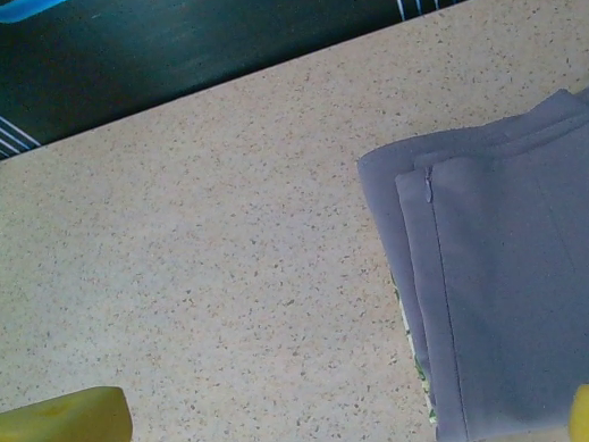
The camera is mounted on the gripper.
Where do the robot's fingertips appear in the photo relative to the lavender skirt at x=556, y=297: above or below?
Below
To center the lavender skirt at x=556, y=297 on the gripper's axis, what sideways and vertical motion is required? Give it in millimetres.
Right by 126 mm; down by 72 mm
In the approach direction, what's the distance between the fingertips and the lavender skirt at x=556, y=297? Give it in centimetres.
15.5 cm
